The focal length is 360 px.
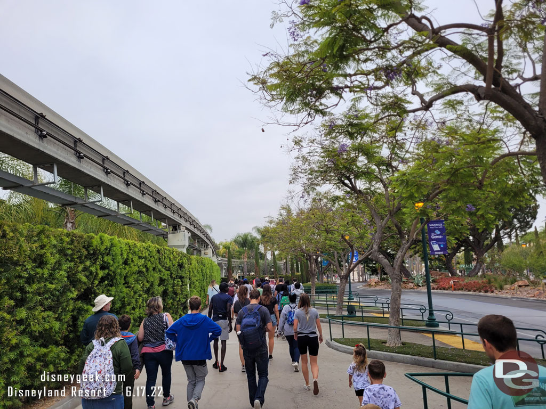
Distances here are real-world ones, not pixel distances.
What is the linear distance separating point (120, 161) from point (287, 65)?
315 inches

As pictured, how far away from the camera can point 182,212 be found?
71.7 ft

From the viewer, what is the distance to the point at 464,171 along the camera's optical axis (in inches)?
304

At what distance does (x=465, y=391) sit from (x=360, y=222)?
12.0m

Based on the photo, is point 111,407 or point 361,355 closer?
point 111,407

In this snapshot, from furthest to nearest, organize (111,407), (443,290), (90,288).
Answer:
(443,290), (90,288), (111,407)

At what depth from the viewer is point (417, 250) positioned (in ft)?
130

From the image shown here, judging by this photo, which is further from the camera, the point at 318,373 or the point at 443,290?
the point at 443,290

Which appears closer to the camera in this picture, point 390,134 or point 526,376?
point 526,376

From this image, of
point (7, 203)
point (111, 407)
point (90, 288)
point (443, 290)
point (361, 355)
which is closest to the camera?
point (111, 407)

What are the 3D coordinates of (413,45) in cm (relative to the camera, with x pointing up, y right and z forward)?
(251, 221, 571)

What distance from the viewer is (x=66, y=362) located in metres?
6.19

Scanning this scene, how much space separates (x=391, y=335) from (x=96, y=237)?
8089mm

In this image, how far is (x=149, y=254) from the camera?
409 inches

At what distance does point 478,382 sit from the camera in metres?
2.22

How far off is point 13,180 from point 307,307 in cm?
677

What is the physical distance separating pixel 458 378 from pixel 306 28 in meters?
7.34

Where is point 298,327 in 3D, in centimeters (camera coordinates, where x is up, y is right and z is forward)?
(-225, 47, 661)

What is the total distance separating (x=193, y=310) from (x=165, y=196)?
1337 cm

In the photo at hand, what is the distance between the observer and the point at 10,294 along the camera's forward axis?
16.2 feet

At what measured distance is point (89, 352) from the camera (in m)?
4.04

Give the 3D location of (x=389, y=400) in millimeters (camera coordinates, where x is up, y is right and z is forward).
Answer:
(-2097, 1247, 3887)

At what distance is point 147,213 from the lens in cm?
1714
